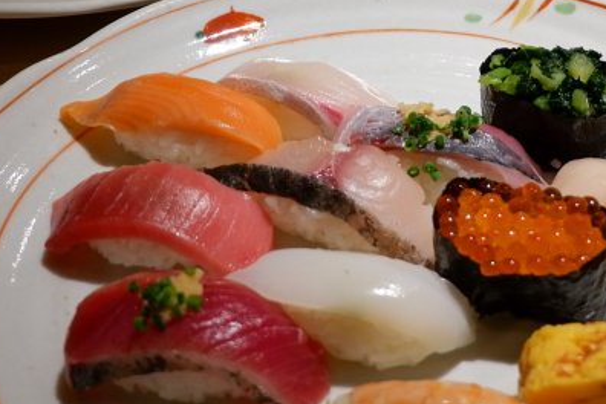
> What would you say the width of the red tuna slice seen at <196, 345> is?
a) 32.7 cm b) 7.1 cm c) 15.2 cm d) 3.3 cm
d) 3.3 cm
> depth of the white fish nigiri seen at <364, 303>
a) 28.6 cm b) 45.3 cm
b) 45.3 cm
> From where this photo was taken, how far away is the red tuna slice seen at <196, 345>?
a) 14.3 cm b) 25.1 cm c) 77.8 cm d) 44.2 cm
d) 44.2 cm
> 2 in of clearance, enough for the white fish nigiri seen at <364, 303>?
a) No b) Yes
b) Yes
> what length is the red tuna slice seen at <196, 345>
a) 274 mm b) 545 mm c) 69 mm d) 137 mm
c) 69 mm
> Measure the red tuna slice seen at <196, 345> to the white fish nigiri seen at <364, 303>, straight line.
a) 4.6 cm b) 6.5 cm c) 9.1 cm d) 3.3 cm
a) 4.6 cm
